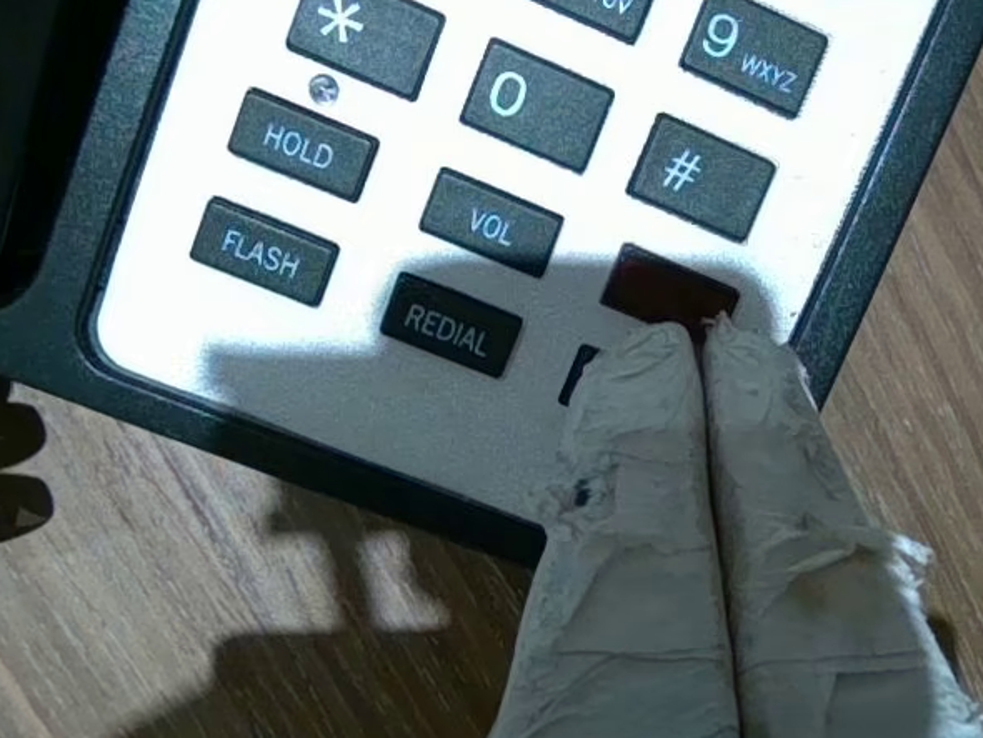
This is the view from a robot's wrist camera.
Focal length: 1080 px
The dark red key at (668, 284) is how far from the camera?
123 mm
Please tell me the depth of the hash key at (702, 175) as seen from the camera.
121 mm
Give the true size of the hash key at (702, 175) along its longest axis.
15 mm
